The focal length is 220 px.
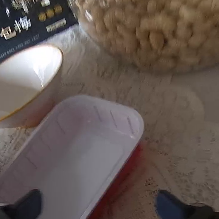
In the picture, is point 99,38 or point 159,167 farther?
point 99,38

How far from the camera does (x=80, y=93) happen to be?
0.32 meters

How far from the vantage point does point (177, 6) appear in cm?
20.8

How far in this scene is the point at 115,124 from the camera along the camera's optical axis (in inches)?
9.93

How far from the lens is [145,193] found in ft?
0.65

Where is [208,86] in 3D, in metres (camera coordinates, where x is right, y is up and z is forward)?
(0.128, 0.033, 0.266)

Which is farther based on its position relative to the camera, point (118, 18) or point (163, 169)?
point (118, 18)

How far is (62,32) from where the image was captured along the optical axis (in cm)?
49.5

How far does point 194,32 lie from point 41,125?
7.85 inches

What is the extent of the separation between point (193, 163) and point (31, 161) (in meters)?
0.17

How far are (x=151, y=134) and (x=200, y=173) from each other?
2.76 inches

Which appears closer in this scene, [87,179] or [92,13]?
[87,179]

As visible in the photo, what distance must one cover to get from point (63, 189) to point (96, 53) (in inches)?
9.61

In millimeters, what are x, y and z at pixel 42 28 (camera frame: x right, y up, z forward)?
(-152, 193, 480)

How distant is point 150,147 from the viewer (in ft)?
0.75

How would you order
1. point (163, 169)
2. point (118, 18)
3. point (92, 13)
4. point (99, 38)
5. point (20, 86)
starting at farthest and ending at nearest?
point (20, 86) > point (99, 38) > point (92, 13) > point (118, 18) > point (163, 169)

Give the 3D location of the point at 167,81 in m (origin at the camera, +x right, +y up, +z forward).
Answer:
(0.077, 0.039, 0.290)

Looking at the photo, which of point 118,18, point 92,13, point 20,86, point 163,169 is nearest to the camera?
point 163,169

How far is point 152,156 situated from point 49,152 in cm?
11.9

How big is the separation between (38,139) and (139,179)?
0.12 m

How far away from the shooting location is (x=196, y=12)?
0.671 ft

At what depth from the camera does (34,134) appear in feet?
0.77

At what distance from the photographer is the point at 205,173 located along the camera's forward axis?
0.636 feet
